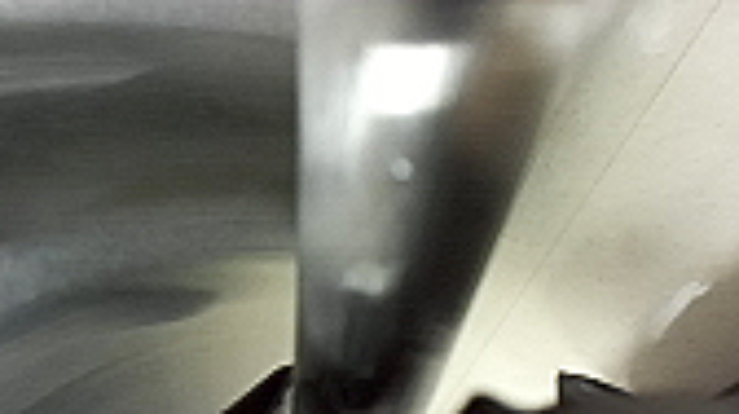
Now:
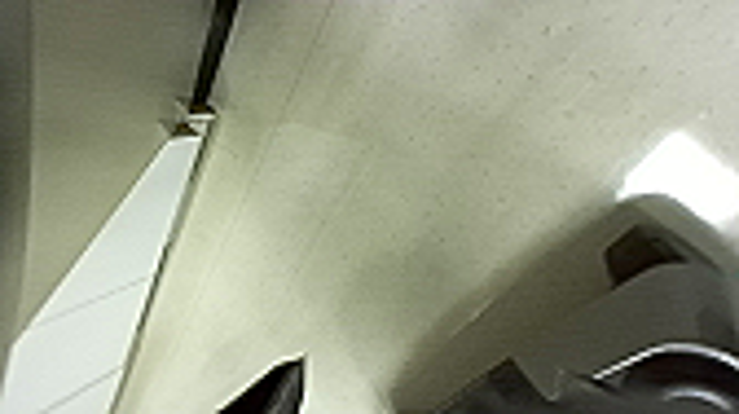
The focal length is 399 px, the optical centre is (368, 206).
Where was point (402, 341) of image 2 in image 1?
[618, 332]
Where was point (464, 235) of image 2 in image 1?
[685, 221]
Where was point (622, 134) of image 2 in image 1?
out of view
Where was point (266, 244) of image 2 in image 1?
hidden
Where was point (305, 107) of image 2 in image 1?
hidden
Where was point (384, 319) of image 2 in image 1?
[595, 313]
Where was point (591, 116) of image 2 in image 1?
out of view
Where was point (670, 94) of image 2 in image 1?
out of view
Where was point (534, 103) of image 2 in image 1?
out of view
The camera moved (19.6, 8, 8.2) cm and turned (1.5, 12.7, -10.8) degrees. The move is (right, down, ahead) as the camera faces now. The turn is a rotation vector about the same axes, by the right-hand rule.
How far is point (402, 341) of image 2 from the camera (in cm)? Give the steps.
Match in image 1: (618, 332)
Lens distortion: small
With the camera's turn undone = (618, 332) rotated by (-1.5, -12.7, 10.8) degrees = (485, 364)
Shift in x = 485 - 402 = 83 px
Pixels from centre = 485 - 368 = 117 px
Depth = (focal length * move right - pixels from centre * move ahead) / shift = (399 * 19.6 - 117 * 8.2) / 83 = (7820.4 - 959.4) / 83 = 6861 / 83 = 82.7 cm
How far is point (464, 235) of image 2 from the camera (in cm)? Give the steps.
Match in image 1: (685, 221)
Lens distortion: small
With the camera's turn undone = (685, 221) rotated by (-1.5, -12.7, 10.8) degrees = (554, 273)
Shift in x = 554 - 464 = 90 px
Pixels from centre = 554 - 368 = 186 px
Depth = (focal length * move right - pixels from centre * move ahead) / shift = (399 * 19.6 - 186 * 8.2) / 90 = (7820.4 - 1525.2) / 90 = 6295.2 / 90 = 69.9 cm
